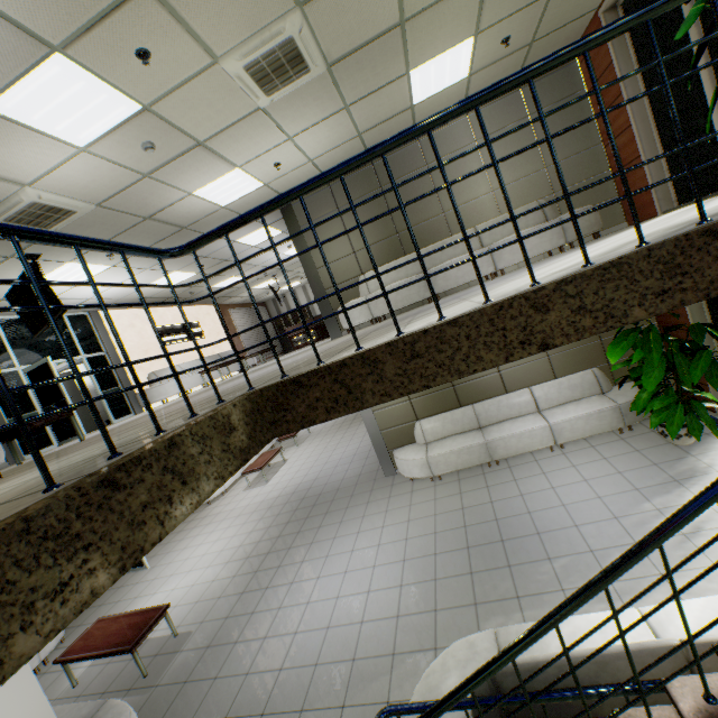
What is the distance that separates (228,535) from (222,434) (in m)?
8.45

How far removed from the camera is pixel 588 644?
2.84m

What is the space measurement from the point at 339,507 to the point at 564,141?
8610 mm

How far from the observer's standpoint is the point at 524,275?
3.43 m

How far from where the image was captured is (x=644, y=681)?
220cm

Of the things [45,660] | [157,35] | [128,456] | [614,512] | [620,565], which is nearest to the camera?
[128,456]

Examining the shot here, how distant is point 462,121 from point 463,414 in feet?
19.3

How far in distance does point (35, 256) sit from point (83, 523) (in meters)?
7.49

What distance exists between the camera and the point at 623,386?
7000mm

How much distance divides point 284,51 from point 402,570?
6.86 metres

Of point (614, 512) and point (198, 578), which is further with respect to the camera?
point (198, 578)

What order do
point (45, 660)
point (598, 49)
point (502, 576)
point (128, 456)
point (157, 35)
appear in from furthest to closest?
point (45, 660)
point (598, 49)
point (502, 576)
point (157, 35)
point (128, 456)

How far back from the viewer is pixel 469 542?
539 centimetres

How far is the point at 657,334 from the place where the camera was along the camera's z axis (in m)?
5.04

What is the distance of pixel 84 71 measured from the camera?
3.39 metres

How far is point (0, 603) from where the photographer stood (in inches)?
32.2

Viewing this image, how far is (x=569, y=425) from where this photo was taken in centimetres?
673

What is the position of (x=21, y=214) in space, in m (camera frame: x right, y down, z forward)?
(-4.68, -2.00, 4.99)

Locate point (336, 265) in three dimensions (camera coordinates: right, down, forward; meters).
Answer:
(-0.51, -2.08, 7.97)

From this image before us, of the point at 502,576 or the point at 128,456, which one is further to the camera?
the point at 502,576

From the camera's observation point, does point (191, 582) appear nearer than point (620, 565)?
No

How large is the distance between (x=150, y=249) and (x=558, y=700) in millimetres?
3732

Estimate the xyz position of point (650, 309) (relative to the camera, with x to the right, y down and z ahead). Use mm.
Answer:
(1300, -223, 1603)
